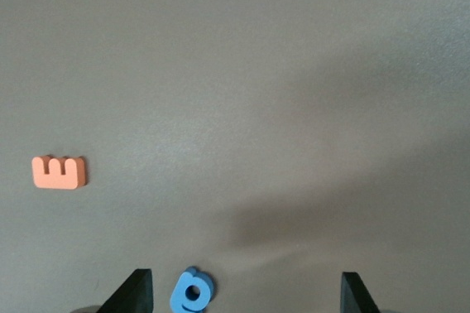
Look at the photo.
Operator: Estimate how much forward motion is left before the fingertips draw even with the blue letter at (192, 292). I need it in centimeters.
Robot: approx. 4.6 cm
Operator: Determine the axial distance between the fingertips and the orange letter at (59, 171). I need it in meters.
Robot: approx. 0.044 m
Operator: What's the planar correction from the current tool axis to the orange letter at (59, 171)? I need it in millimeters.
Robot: 123 mm left, 55 mm up
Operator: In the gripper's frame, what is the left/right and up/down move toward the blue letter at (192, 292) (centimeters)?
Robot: 4.0 cm left, 2.6 cm down
